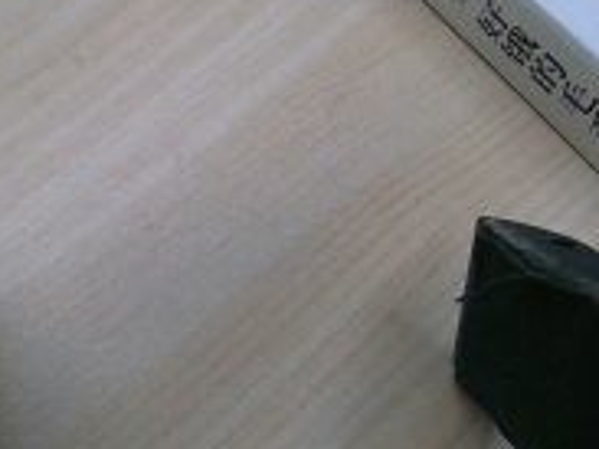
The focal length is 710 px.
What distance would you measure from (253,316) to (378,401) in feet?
0.071

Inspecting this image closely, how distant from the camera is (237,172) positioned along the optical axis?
12.1cm

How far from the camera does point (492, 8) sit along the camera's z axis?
13.5 centimetres

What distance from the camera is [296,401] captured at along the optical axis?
105 millimetres

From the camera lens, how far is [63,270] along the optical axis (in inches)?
4.21

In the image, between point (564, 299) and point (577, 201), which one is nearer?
point (564, 299)

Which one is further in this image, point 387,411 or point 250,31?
point 250,31

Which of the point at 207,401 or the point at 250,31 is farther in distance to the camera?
the point at 250,31

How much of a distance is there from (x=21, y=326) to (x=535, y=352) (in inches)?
2.71

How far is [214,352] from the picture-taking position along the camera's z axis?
10.6 cm

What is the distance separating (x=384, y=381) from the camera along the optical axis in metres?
0.109

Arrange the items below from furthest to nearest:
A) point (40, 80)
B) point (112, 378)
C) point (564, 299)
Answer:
point (40, 80), point (112, 378), point (564, 299)

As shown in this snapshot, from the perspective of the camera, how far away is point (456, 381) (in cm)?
11.1

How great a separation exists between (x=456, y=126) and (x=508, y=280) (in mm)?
51

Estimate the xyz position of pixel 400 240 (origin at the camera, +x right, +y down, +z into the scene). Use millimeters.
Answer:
(15, 3, 120)

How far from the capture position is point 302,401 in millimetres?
105

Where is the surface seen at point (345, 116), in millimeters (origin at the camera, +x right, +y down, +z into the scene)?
(7, -19, 130)

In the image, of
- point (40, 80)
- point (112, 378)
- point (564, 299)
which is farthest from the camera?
point (40, 80)

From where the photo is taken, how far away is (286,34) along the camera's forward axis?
0.137 meters

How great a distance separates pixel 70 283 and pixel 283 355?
1.35 inches

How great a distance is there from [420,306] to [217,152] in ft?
0.134

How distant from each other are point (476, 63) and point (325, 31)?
28 millimetres

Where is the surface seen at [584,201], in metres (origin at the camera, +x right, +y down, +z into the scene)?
(0.046, -0.004, 0.130)
